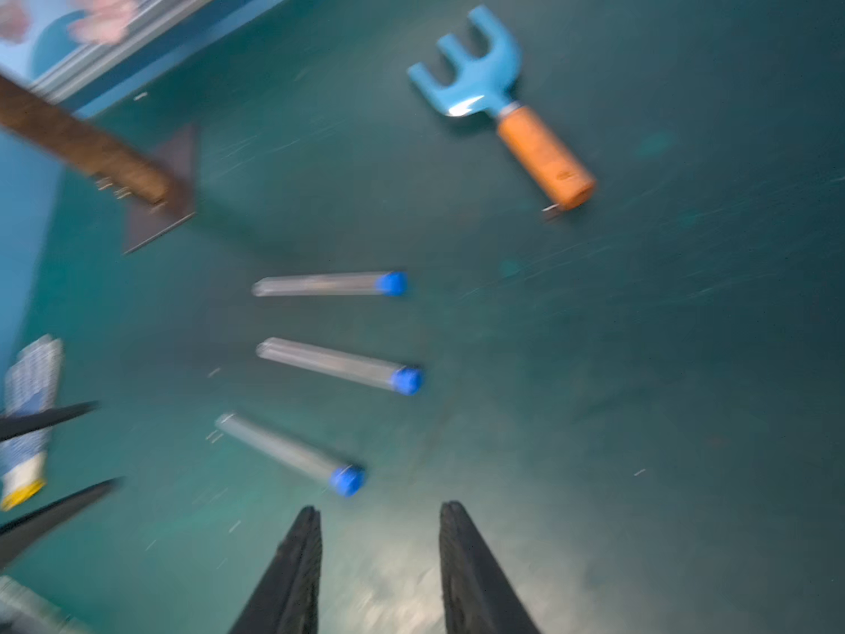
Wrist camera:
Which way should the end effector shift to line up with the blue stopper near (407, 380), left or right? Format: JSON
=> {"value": "right"}
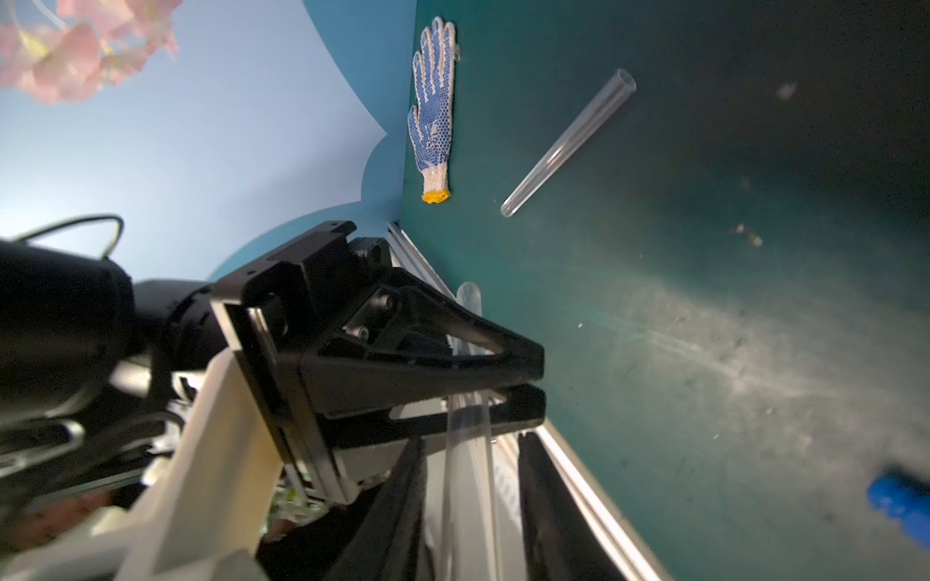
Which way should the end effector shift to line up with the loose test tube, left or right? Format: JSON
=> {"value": "right"}
